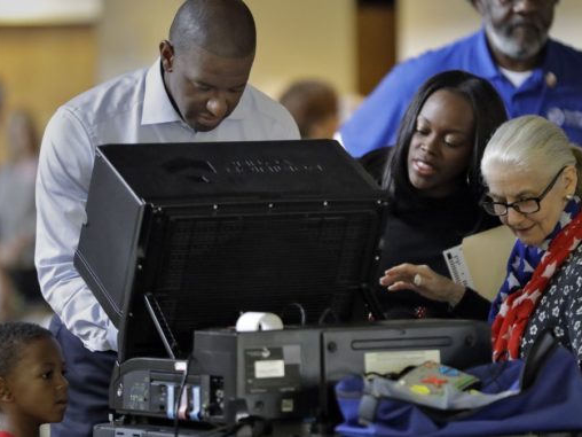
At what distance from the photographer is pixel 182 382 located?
3436 mm

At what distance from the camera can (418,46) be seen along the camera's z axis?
43.2 feet

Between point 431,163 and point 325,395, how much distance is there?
1.62 m

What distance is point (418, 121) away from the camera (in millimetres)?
4935

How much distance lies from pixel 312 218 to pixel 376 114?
2.93 m

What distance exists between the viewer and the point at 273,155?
375 centimetres

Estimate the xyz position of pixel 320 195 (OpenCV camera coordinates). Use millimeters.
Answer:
(46, -36, 3579)

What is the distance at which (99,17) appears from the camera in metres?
14.2

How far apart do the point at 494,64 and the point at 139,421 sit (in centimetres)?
296

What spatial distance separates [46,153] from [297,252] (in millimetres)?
834

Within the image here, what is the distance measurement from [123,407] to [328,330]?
54 cm

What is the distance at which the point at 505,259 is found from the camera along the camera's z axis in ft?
15.3

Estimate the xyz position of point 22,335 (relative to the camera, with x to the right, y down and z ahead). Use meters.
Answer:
(-0.54, 0.23, 4.52)

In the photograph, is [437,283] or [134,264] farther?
[437,283]

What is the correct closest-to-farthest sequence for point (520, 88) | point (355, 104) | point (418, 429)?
1. point (418, 429)
2. point (520, 88)
3. point (355, 104)

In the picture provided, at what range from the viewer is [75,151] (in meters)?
4.27

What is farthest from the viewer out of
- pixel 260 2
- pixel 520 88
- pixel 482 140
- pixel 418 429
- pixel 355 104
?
pixel 260 2

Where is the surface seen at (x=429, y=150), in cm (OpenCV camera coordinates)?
(30, -15, 487)

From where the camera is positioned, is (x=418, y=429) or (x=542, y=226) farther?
(x=542, y=226)

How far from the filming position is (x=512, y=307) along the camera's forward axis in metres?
4.08

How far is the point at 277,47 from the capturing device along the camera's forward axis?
46.0 ft

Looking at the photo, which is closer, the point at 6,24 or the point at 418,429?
the point at 418,429

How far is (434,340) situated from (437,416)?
26 cm
